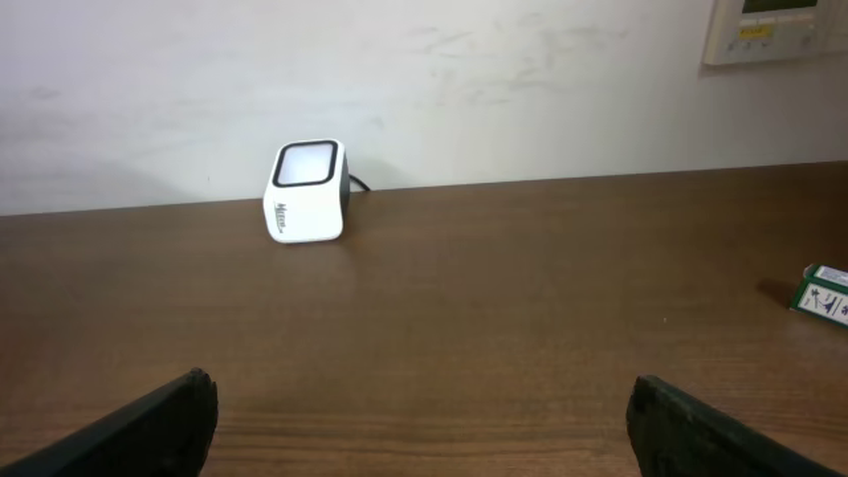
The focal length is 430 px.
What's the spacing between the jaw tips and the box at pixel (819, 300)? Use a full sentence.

The box at pixel (819, 300) lies roughly 38.3 centimeters from the fingertips.

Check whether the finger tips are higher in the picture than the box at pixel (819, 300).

No.

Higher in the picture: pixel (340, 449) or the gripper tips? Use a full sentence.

In the picture, the gripper tips appear higher than pixel (340, 449).

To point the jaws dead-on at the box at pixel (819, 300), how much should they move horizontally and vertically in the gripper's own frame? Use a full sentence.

The in-plane displacement from the gripper axis to the box at pixel (819, 300) amounts to 30.4 centimeters to the right and 10.8 centimeters down.

